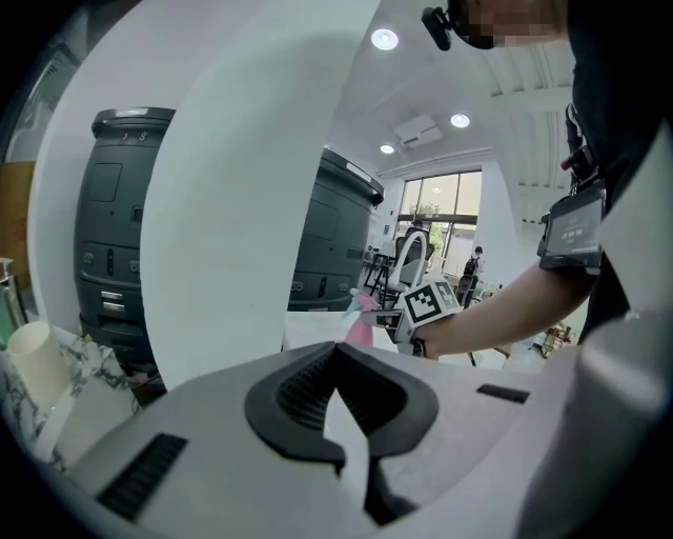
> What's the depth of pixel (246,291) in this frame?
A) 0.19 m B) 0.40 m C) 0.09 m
A
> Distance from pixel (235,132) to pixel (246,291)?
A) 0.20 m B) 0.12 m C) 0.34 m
A
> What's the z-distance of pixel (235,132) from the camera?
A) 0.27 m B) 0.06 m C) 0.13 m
C
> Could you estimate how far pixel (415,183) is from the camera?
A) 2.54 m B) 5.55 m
B
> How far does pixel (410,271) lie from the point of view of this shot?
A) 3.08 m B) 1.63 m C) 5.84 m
B
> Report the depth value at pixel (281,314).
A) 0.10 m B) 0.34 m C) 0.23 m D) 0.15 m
C
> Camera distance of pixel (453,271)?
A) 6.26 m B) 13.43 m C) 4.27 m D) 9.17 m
C
